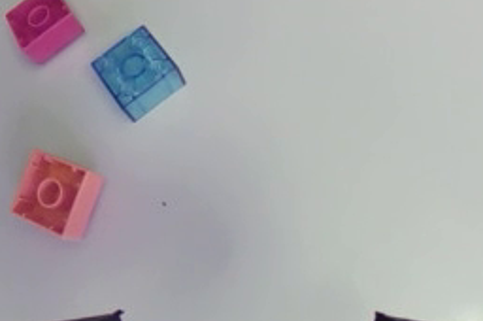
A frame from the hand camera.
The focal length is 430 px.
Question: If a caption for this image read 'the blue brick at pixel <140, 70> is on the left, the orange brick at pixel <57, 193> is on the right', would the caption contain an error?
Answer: Yes.

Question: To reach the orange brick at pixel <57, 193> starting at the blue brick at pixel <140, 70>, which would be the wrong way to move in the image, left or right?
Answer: Right.

